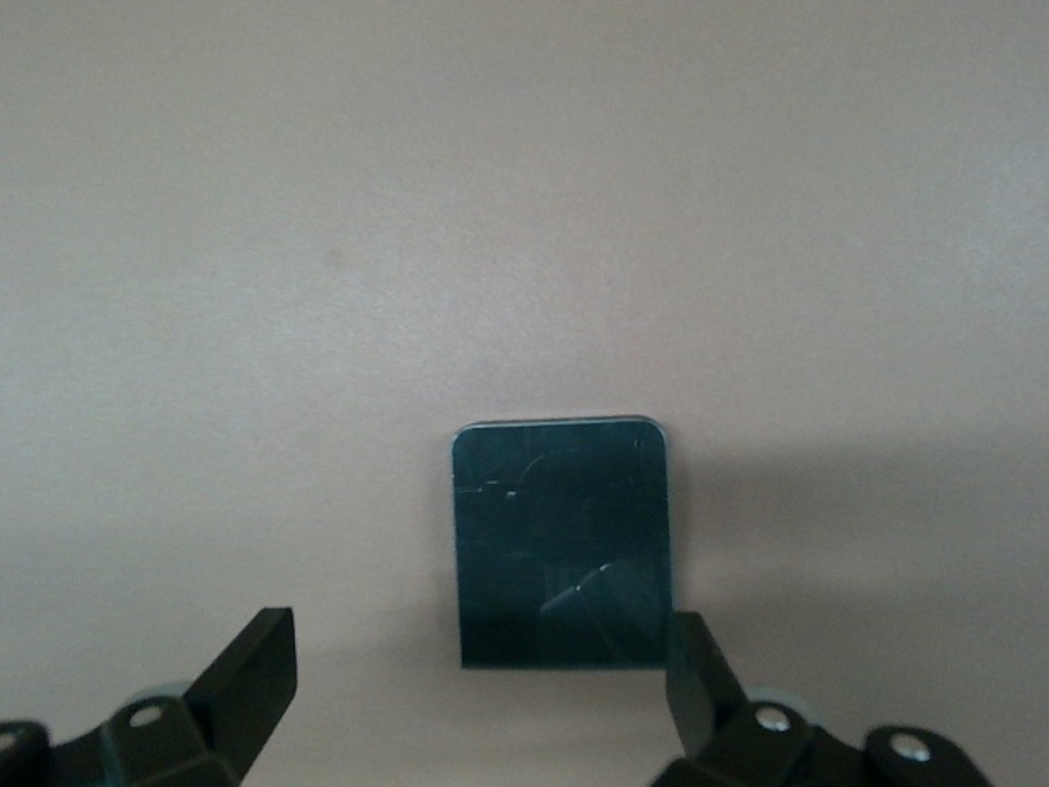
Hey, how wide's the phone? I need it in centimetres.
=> 7.0 cm
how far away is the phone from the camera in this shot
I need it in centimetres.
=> 21.0 cm
